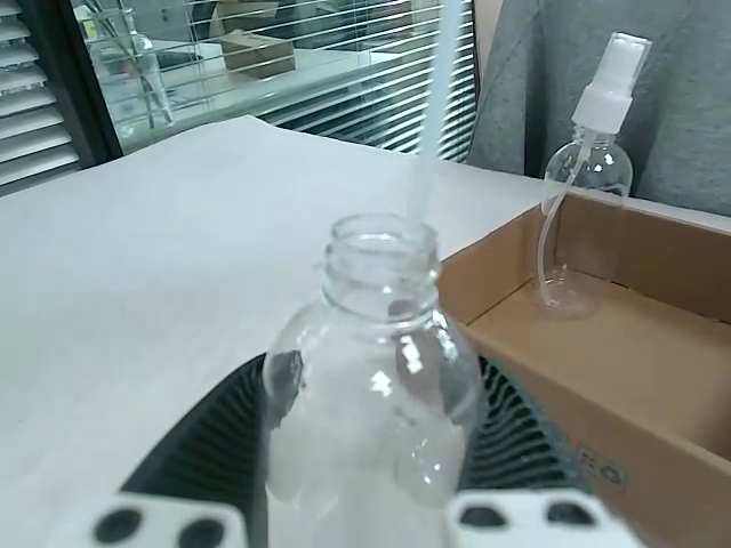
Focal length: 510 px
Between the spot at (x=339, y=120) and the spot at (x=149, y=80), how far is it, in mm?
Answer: ~392mm
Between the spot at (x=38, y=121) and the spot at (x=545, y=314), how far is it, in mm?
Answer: ~590mm
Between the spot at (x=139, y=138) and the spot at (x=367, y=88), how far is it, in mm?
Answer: ~520mm
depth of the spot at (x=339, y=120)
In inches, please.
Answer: It's about 40.1in away.
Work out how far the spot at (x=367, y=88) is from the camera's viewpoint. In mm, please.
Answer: About 1061mm.
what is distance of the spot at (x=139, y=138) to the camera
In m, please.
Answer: That's 0.684m.
